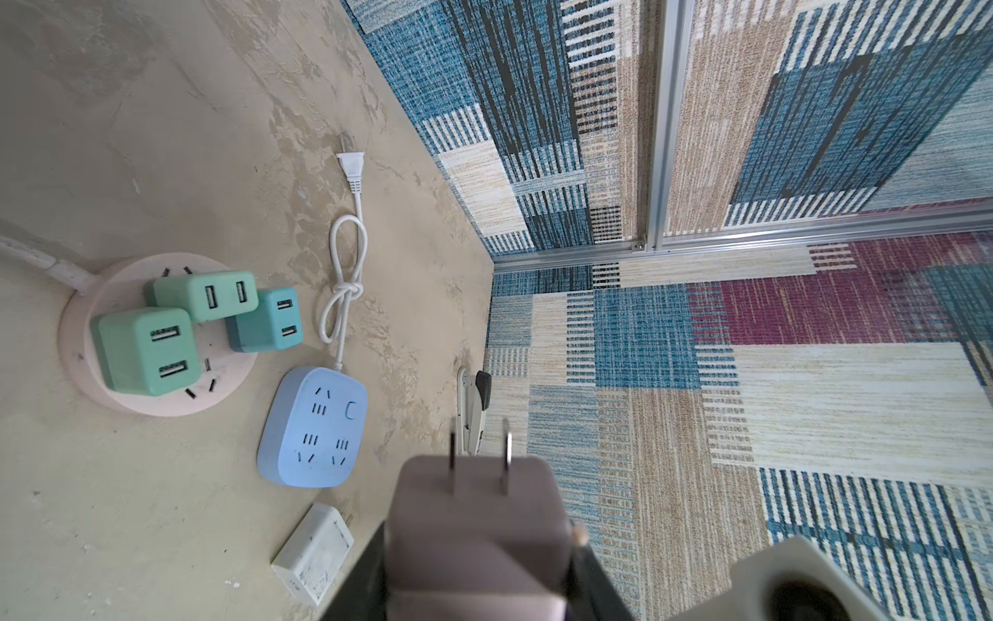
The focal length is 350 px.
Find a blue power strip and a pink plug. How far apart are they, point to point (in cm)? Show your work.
Blue power strip: at (312, 430), depth ≈ 31.7 cm
Pink plug: at (476, 537), depth ≈ 7.5 cm
Gap in the image plane ≈ 16.2 cm
Depth gap = 31.7 − 7.5 = 24.2 cm
Distance = √(gap in the image plane² + depth gap²) = √(16.2² + 24.2²) = 29.1 cm
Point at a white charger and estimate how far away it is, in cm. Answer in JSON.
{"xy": [314, 554], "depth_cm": 31.3}
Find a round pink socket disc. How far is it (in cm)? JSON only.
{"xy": [75, 344], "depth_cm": 18.9}
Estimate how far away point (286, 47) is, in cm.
34.8
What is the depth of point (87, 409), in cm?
20.6
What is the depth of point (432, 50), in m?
0.493
